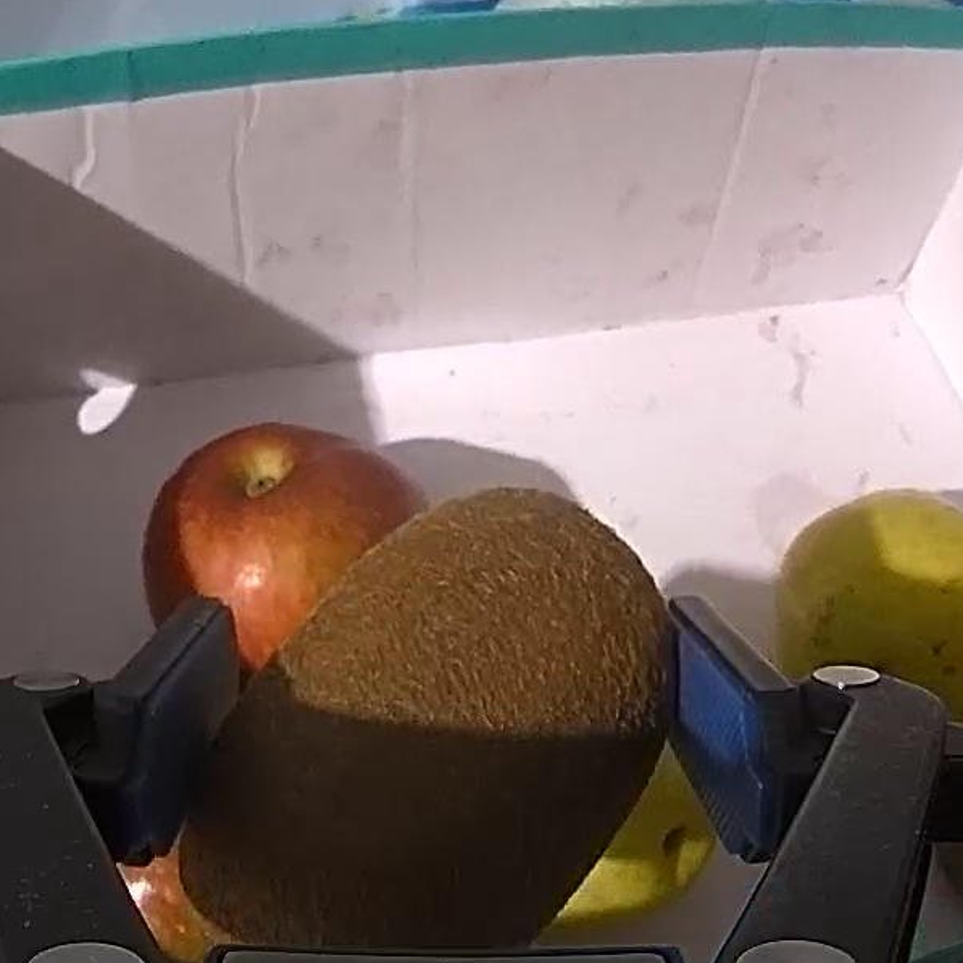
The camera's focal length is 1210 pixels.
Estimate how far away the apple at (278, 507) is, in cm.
25.3
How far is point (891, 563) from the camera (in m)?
0.231
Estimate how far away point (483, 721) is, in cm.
11.3
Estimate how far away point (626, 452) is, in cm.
31.6
